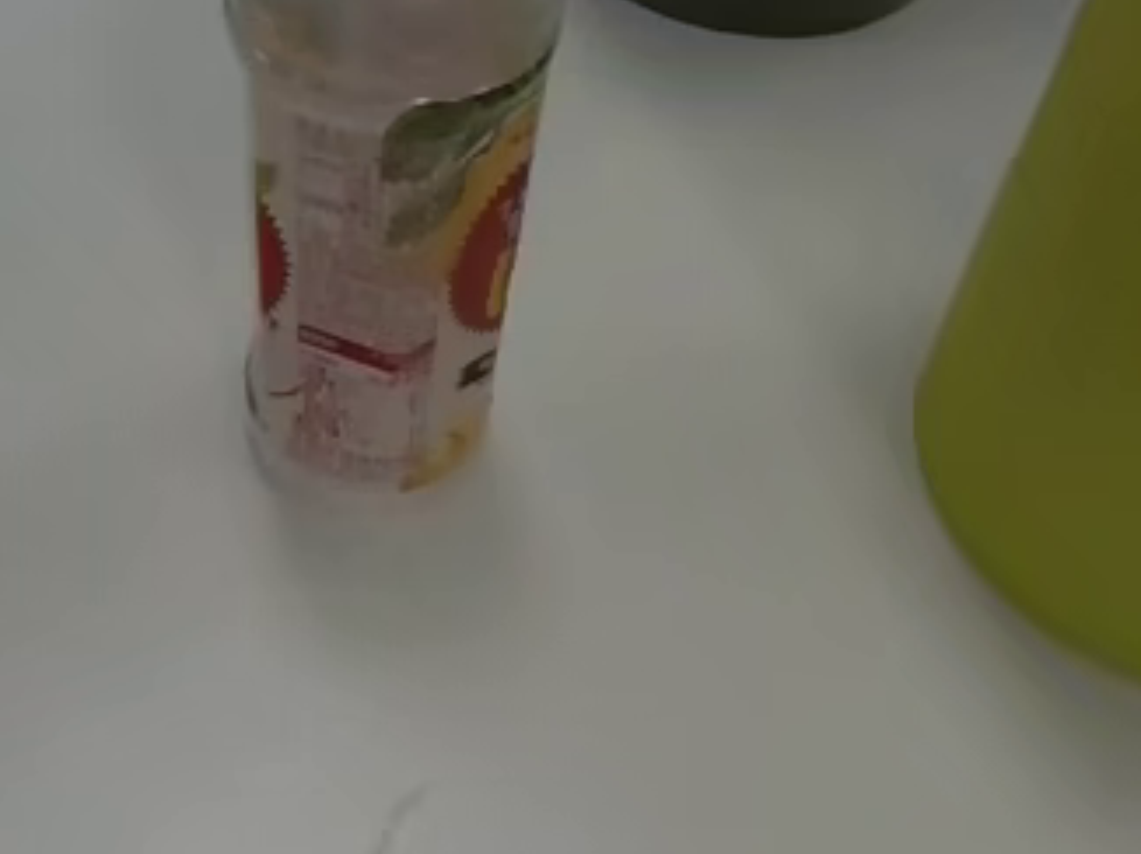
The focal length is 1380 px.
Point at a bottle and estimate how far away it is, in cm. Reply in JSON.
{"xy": [397, 1], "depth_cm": 24.9}
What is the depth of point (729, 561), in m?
0.383
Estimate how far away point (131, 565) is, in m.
0.372
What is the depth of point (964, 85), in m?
0.488
